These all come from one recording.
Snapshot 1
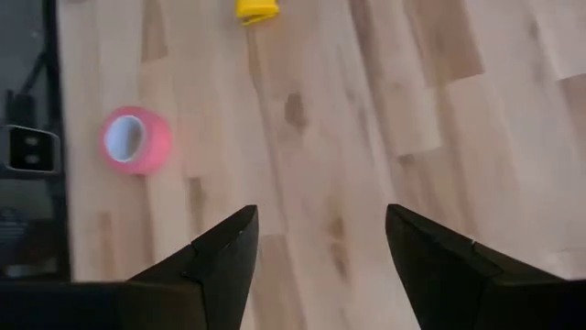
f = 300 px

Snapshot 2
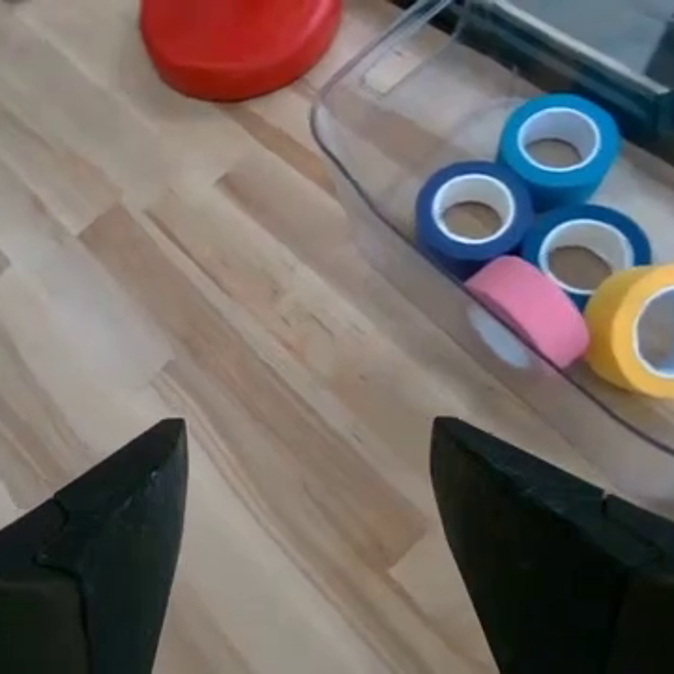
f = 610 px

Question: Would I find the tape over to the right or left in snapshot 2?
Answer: right

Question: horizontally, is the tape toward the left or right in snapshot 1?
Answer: left

